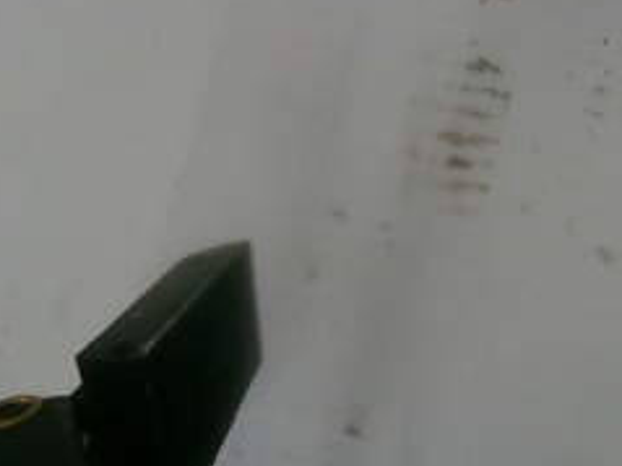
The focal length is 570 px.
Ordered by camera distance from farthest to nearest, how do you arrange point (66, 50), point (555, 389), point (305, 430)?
point (66, 50) > point (305, 430) > point (555, 389)

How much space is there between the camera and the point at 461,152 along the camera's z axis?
255 mm

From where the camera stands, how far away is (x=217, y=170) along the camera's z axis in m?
0.280

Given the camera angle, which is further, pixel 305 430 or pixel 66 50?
pixel 66 50

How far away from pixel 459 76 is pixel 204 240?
14.2 cm

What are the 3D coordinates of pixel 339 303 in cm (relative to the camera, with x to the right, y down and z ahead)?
(1.4, 3.3, 26.7)

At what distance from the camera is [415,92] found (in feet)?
0.852

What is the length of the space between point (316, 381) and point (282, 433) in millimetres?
30

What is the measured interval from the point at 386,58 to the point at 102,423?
226mm

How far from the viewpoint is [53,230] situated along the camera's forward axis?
298 millimetres

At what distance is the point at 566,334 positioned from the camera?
0.244 metres

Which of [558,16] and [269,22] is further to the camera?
[269,22]

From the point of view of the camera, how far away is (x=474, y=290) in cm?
25.3

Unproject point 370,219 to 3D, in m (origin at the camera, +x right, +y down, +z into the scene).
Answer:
(0.029, -0.006, 0.264)

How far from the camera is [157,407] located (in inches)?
2.80

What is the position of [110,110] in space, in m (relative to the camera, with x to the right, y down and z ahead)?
(-0.093, -0.058, 0.292)

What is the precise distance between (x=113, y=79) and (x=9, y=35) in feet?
0.184

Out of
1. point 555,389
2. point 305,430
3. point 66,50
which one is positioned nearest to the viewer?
point 555,389

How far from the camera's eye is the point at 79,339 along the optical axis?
0.295 m

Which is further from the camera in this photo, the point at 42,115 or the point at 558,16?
the point at 42,115

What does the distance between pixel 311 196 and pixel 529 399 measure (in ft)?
0.458

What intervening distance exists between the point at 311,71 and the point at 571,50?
120mm

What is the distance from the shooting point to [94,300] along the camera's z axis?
294 mm
